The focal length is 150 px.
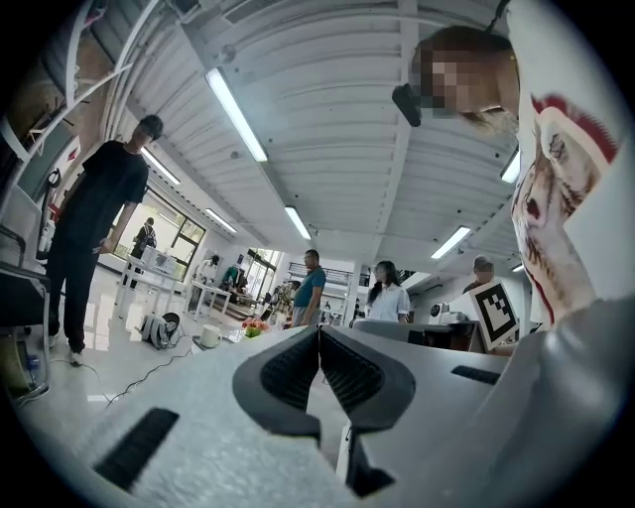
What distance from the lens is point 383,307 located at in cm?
140.6

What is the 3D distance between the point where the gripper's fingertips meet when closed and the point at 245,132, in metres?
2.08

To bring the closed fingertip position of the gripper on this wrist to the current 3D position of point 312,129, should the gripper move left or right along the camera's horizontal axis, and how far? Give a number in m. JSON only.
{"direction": "left", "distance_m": 0.084}

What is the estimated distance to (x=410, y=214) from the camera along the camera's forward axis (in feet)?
8.35

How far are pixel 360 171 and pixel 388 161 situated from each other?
430mm

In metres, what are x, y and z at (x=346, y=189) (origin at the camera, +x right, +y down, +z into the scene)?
(0.491, -1.106, 2.421)

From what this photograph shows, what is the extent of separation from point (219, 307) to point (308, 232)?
165.98 inches

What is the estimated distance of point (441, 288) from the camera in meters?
4.56

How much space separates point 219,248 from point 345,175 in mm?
5657

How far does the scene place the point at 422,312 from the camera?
5.14 metres

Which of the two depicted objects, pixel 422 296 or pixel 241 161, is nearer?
pixel 241 161

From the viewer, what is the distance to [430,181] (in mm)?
1773

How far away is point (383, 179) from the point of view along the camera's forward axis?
6.685ft

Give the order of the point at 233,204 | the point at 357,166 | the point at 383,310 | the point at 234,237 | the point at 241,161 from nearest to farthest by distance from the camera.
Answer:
the point at 383,310, the point at 357,166, the point at 241,161, the point at 233,204, the point at 234,237

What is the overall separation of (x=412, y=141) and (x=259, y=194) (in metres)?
2.97

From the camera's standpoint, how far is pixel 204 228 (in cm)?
495.3

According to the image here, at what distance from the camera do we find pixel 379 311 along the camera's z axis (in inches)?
55.71

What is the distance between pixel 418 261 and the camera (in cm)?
414.3

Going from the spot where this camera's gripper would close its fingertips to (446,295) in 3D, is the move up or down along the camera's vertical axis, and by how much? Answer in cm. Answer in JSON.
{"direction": "down", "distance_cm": 140.7}

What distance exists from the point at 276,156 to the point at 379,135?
152.3 centimetres

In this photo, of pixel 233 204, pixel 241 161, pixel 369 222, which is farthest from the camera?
pixel 233 204

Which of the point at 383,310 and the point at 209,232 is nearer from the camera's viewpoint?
the point at 383,310

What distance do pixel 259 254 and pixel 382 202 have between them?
528.9 cm

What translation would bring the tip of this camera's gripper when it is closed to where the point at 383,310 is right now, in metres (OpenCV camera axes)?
(0.656, 0.523, 1.286)

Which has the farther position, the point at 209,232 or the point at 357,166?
the point at 209,232

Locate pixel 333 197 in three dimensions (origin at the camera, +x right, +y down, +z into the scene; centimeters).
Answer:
(29.7, -104.8, 271.1)

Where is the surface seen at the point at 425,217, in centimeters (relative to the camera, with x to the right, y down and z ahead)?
(205.7, -68.6, 248.0)
